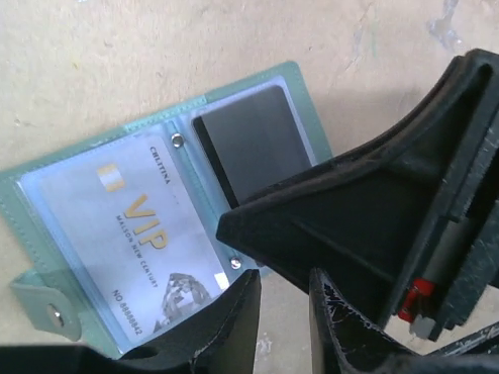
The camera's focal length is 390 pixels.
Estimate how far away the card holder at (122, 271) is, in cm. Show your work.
Actual size ≈ 14.0 cm
Edge pixels: (13, 281), (293, 174)
Size in the image = sqrt((293 - 13)^2 + (281 - 174)^2) = 300 px
Distance = focal length * actual size / size in the image = 390 * 14.0 / 300 = 18.2 cm
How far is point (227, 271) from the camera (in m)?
0.215
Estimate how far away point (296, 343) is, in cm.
24.6
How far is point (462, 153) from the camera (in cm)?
11.7
